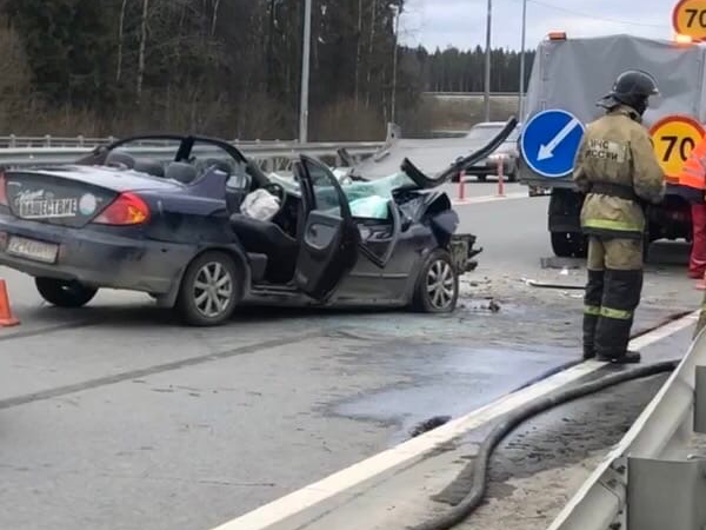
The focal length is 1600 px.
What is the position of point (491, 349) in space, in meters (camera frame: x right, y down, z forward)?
(1.07, 0.65, 12.49)

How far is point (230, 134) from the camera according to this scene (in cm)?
6898

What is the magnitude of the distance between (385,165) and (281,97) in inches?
1286

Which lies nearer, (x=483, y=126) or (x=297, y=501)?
(x=297, y=501)

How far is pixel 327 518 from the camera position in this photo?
7.00 metres

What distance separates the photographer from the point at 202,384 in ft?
33.5

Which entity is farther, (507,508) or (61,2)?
(61,2)

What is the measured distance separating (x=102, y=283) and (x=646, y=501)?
7.31 m

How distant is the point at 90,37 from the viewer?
58462 mm

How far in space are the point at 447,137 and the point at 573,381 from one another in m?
68.8

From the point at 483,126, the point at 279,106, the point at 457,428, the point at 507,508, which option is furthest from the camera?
the point at 279,106

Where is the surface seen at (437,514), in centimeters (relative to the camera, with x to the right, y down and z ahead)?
(37, 111, 715)

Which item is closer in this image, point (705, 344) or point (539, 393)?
point (705, 344)

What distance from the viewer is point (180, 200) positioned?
12164mm

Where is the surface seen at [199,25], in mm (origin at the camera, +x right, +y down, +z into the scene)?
(-6953, -10842, 72250)

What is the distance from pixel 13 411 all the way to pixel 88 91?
167 feet

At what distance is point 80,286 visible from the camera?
13.2 m

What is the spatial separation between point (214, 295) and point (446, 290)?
2679 mm

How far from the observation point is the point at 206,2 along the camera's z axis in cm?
7414

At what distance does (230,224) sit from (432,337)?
1.89 m

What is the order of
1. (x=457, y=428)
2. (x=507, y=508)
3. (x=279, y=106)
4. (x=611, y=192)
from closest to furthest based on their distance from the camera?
(x=507, y=508) → (x=457, y=428) → (x=611, y=192) → (x=279, y=106)

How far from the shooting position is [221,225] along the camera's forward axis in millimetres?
12459

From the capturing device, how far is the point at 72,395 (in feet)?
31.5
